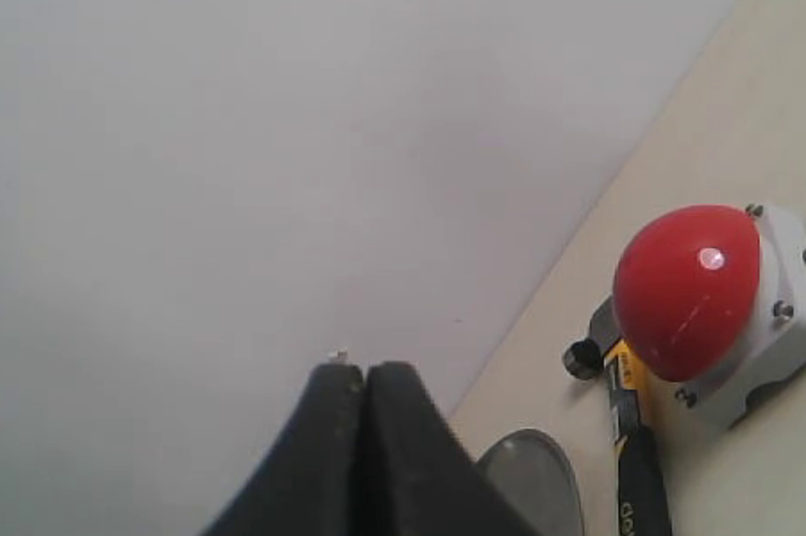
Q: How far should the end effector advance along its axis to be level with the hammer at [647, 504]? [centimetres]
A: around 25.5 cm
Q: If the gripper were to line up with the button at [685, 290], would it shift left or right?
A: right
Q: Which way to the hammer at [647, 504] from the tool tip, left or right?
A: right
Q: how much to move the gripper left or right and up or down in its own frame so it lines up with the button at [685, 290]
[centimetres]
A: right 15.5 cm / down 11.8 cm
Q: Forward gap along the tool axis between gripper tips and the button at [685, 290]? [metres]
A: around 0.266 m
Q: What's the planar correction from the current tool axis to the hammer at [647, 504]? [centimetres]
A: right 14.6 cm / down 23.2 cm
